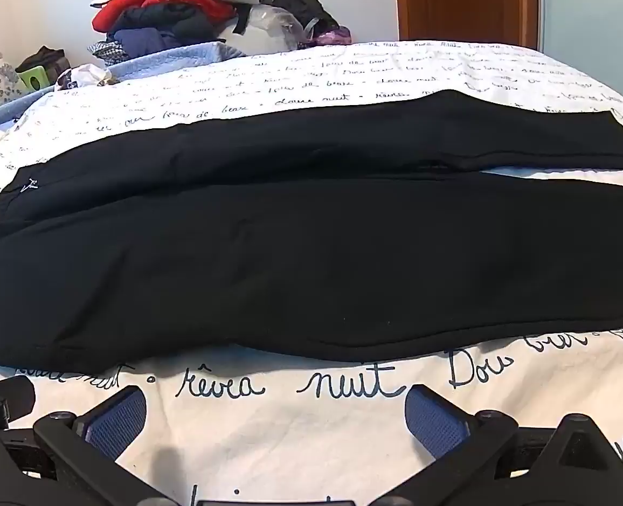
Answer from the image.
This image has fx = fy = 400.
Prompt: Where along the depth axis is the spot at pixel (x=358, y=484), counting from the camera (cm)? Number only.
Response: 12.1

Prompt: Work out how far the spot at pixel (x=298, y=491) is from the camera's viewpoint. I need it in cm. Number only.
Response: 12.1

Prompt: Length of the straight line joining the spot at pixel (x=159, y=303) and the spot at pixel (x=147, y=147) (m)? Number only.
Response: 0.196

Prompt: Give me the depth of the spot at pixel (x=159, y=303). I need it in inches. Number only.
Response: 8.0

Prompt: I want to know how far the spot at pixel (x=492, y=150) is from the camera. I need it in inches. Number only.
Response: 12.1

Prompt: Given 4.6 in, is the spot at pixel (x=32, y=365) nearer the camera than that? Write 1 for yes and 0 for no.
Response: 0

